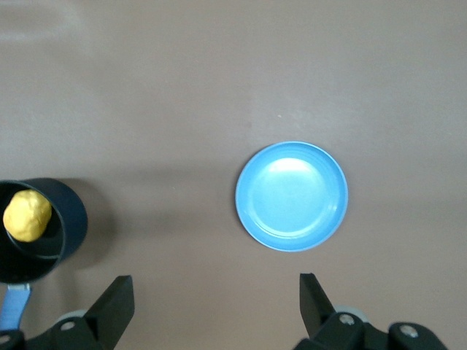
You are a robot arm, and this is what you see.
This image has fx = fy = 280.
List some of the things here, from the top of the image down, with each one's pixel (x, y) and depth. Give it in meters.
1. blue plate: [291, 196], 0.513 m
2. yellow dough ball: [26, 217], 0.470 m
3. dark blue pot: [20, 262], 0.500 m

